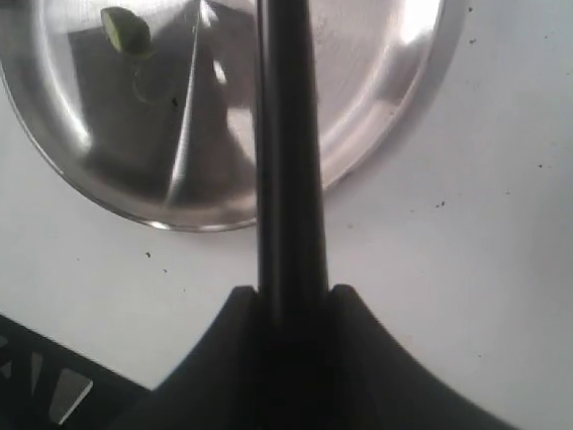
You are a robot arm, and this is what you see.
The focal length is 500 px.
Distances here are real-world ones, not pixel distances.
Input: how far away is pixel (191, 305) from pixel (109, 136)
Output: Approx. 11 cm.
Input: Camera distance of pixel (559, 7)?
Output: Approx. 23 cm.
Input: Work out which of pixel (345, 0) and pixel (301, 24) is closer to the camera.
Output: Pixel (301, 24).
Input: How much distance separates the camera from pixel (106, 70)?
Output: Approx. 30 cm.
Input: what is distance of pixel (102, 264) to the camera
Output: Approx. 31 cm.
